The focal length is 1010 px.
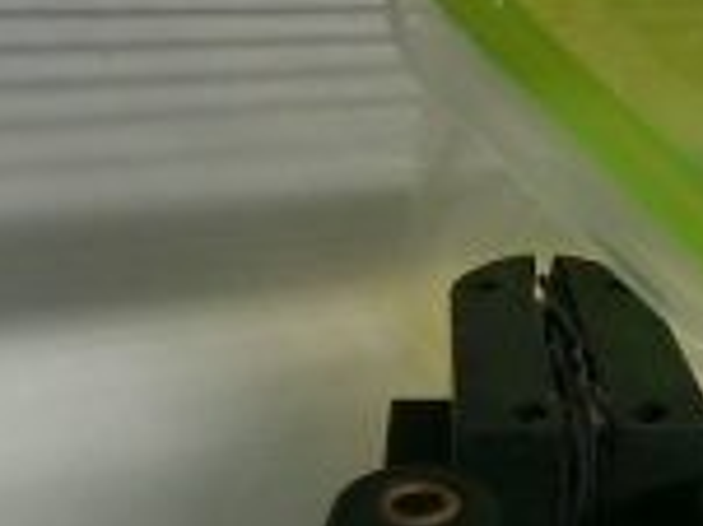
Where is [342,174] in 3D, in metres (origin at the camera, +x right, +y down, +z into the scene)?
(-0.001, -0.014, 0.164)

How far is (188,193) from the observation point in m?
0.153

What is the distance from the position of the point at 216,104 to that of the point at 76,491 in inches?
2.77

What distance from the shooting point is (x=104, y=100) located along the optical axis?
0.531ft

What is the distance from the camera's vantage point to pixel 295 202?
0.158m

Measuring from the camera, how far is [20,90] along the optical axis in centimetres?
15.9

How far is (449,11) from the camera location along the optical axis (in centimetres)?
9.9

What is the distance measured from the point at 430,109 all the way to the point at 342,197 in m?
0.029

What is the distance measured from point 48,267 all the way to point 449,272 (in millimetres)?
58

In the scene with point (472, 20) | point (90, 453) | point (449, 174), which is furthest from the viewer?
point (449, 174)

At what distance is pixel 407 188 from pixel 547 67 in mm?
72

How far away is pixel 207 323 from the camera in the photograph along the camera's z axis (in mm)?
140

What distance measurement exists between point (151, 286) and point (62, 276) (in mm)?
11

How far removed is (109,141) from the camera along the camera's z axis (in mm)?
156

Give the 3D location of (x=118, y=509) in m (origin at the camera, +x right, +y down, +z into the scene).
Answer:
(-0.027, 0.029, 0.120)

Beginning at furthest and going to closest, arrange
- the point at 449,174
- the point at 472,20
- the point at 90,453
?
1. the point at 449,174
2. the point at 90,453
3. the point at 472,20

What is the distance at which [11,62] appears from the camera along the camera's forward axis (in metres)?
0.162

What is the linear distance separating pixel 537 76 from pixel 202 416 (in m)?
0.063

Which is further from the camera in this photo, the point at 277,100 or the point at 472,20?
the point at 277,100

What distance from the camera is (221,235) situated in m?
0.150

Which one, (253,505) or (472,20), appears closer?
(472,20)

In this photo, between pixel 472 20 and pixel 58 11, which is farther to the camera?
pixel 58 11

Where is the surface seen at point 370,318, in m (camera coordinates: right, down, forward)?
(0.003, 0.008, 0.147)
